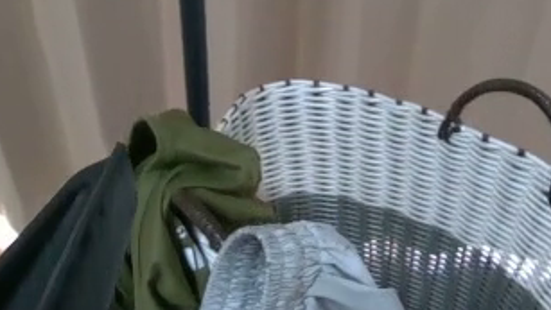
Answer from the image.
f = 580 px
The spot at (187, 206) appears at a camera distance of 392 mm.
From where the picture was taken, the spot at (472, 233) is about 563 mm away.
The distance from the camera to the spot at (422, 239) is 625 mm.
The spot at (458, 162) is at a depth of 549 mm.
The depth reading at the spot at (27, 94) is 876 mm.
